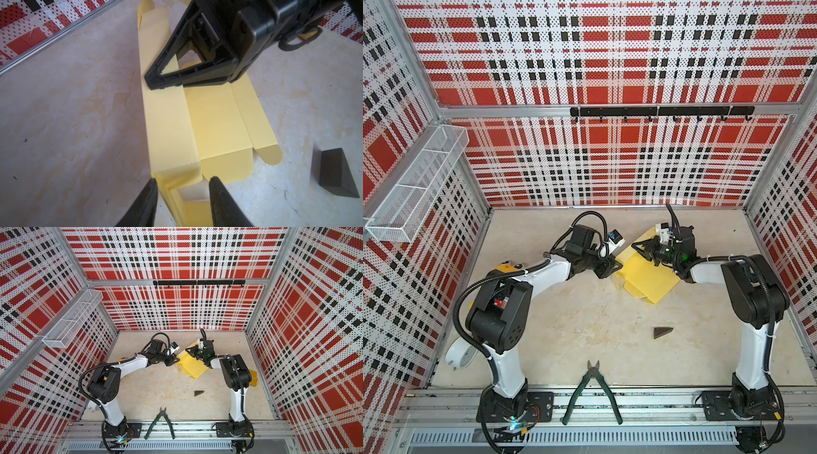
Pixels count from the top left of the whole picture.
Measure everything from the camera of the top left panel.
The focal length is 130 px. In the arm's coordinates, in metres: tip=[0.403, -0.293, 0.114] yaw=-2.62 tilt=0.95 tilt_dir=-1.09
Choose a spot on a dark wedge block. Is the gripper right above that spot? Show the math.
Dark wedge block: pixel (334, 172)
Going straight down, the gripper lands at: (181, 185)
Error right in the picture ≈ 0.235 m
Error up in the picture ≈ 0.014 m
Picture right, in the arm's axes = (cos(yaw), sin(yaw)) = (cos(-2.62), sin(-2.62)) = (-0.867, -0.498)
Picture up, in the arm's axes = (-sin(yaw), cos(yaw)) = (0.498, -0.867)
Move = error right × picture right + error up × picture up = 0.235 × (-0.867, -0.498) + 0.014 × (0.498, -0.867) = (-0.197, -0.129) m
Target = tip + move = (0.403, -0.293) + (-0.197, -0.129) = (0.206, -0.422) m
Length of the move = √((-0.197)² + (-0.129)²) = 0.235 m
Lined up (within 0.02 m)? 0.235 ≥ 0.02, so no
